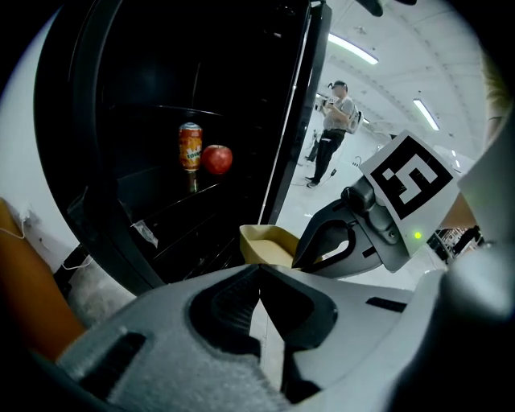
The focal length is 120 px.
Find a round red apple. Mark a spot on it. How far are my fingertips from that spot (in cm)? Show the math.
Where the fingertips would meet: pixel (266, 261), depth ≈ 11.0 cm
Round red apple: pixel (217, 158), depth ≈ 26.8 cm
Ahead = object depth - fingertip depth = 26.8 - 11.0 = 15.8 cm
Right of the fingertips ≈ -10.5 cm
Down from the fingertips ≈ -16.6 cm
Total distance = √(ahead² + right² + down²) = √(15.8² + (-10.5)² + (-16.6)²) = 25.2 cm
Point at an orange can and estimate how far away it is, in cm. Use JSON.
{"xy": [190, 132], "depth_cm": 23.3}
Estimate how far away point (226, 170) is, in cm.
30.4
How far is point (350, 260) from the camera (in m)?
0.10
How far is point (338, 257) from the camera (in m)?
0.11
